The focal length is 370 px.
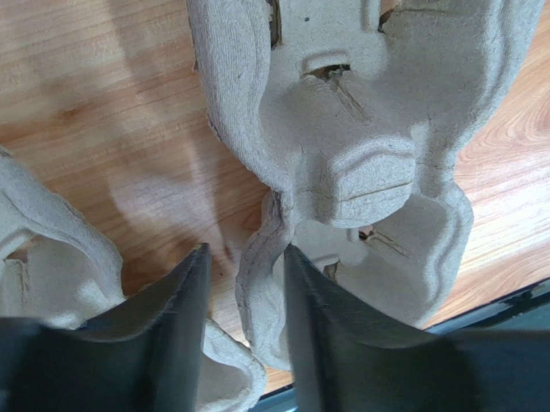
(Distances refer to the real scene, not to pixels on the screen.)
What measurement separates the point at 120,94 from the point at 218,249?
0.305 ft

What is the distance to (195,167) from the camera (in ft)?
0.550

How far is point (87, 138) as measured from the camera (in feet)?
0.476

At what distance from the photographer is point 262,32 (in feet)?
0.307

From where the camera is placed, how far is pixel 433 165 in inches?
5.80

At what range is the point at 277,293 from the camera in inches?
6.13

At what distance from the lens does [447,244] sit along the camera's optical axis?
17.2 centimetres

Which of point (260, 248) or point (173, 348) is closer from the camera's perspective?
point (173, 348)

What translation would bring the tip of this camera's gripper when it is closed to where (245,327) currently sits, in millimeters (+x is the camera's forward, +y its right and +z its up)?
(12, -2, -32)

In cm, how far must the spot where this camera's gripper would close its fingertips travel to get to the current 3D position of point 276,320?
3.4

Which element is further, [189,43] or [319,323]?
[189,43]

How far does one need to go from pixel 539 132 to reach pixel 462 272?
11.0cm

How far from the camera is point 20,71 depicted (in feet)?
0.410

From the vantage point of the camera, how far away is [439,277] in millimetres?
183

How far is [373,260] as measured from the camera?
0.218m

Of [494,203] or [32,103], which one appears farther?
[494,203]

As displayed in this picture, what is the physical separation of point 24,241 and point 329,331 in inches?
5.65

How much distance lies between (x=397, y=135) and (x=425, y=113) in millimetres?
23

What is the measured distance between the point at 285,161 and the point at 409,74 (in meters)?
0.067

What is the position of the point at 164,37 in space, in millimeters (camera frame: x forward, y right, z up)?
(135, -41, 63)

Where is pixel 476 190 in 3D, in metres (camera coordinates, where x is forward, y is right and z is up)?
(0.240, 0.125, 0.009)

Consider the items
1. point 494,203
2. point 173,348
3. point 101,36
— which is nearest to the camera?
point 173,348

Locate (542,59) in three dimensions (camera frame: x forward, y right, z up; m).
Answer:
(0.201, 0.137, 0.076)

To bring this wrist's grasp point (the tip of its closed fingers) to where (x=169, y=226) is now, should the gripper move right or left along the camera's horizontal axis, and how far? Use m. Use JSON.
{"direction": "left", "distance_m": 0.041}

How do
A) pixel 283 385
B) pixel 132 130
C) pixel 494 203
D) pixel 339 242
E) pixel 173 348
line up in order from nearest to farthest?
1. pixel 173 348
2. pixel 132 130
3. pixel 339 242
4. pixel 494 203
5. pixel 283 385

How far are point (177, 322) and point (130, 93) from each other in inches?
3.86

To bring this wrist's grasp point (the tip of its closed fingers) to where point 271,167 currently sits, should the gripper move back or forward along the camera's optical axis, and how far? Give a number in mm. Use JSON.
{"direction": "back", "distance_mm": 31}
